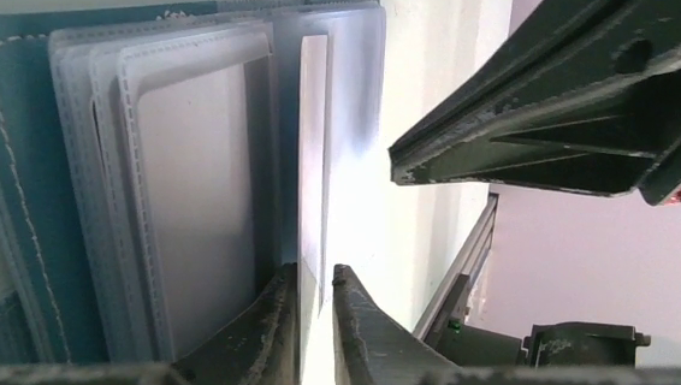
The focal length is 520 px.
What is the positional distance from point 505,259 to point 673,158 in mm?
578

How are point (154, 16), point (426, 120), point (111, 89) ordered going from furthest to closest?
point (426, 120), point (154, 16), point (111, 89)

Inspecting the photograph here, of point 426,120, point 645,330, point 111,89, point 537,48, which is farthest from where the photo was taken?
point 645,330

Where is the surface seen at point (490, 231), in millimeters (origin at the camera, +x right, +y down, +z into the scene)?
(196, 52, 686)

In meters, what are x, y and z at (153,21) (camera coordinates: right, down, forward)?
(-0.035, -0.032, 0.097)

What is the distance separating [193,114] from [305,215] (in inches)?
2.26

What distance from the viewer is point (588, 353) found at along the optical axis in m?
0.37

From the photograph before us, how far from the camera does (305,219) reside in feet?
0.48

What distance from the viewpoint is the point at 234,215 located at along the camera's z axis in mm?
114

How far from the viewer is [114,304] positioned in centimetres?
8.8

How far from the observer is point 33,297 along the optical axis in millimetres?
80

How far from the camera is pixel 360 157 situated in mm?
193

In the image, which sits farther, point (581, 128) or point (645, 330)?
point (645, 330)

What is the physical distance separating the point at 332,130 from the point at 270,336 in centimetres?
8.2

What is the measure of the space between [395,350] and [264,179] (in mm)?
58

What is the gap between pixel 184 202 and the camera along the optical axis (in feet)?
0.32

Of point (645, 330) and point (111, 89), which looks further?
point (645, 330)

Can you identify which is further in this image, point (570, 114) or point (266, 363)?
point (570, 114)

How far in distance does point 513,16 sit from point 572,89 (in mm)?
528

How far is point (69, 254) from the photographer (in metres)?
0.08

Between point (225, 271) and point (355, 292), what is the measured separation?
0.098ft

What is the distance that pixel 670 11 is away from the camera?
12.4 centimetres

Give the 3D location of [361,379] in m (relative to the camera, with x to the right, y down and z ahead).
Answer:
(0.003, 0.026, 0.070)
